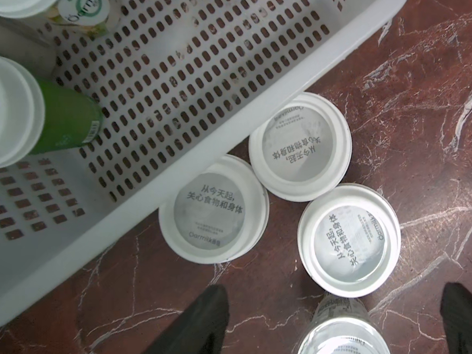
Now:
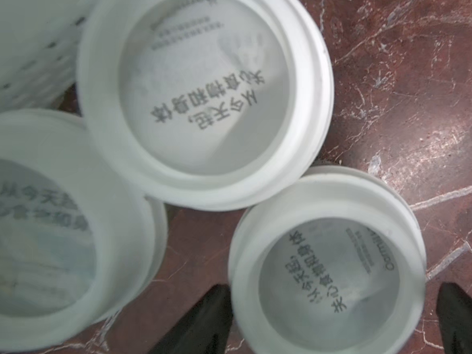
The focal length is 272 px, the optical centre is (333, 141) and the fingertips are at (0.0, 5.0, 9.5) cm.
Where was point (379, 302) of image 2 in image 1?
[375, 259]
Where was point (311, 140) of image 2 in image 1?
[341, 167]
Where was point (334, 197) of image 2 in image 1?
[351, 195]
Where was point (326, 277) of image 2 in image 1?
[347, 244]
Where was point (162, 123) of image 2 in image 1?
[276, 159]
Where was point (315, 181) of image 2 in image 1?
[342, 188]
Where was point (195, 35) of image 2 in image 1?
[293, 122]
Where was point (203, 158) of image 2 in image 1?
[292, 175]
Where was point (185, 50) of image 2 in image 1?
[288, 128]
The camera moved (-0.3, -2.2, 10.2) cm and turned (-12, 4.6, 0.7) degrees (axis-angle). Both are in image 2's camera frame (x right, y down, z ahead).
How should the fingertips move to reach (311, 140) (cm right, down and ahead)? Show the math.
Same point in image 1: (341, 167)
Lens distortion: small, but non-square pixels can throw off triangulation
Estimated depth ≈ 8.3 cm
Right of the camera = (x − centre x) × depth / focal length = (311 − 333) × 8.3 / 272 = -0.7 cm
Down from the camera = (y − centre y) × depth / focal length = (140 − 141) × 8.3 / 272 = 0.0 cm
Offset = (right, down, depth) − fingertips = (-0.7, 0.0, 8.3) − (0.0, 5.0, 9.5) = (-0.7, -5.0, -1.2) cm
Between the fingers? no
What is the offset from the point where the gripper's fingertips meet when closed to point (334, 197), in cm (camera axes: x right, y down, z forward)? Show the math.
Same point in image 1: (351, 195)
Lens distortion: small
With the camera's turn undone = (351, 195) rotated by (12, -4.6, -0.7) degrees = (329, 137)
Disparity in y = 137 − 197 = -60 px
Pixels from centre = 137 − 141 = -4 px
Depth = (focal length × move down − pixels from centre × move ahead) / disparity = (272 × (-2.2) − (-4) × 10.2) / (-60) = (-598.4 − (-40.8)) / (-60) = -557.6 / (-60) = 9.3 cm
Right of the camera = (x − centre x) × depth / focal length = (334 − 333) × 9.3 / 272 = 0.0 cm
Down from the camera = (y − centre y) × depth / focal length = (197 − 141) × 9.3 / 272 = 1.9 cm
Offset = (right, down, depth) − fingertips = (0.0, 1.9, 9.3) − (0.0, 5.0, 9.5) = (0.0, -3.1, -0.2) cm
Between the fingers? no
